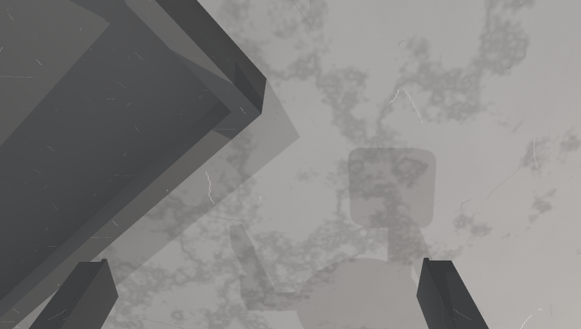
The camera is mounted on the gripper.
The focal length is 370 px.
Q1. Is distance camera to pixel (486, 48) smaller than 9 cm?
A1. no

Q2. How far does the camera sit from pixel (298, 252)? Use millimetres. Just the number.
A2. 244

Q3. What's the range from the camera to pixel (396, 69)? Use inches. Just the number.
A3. 7.6

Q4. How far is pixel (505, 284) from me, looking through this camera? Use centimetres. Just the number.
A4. 26.1

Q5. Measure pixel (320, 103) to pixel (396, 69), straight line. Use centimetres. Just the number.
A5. 4.4

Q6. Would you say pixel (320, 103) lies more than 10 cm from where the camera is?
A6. yes

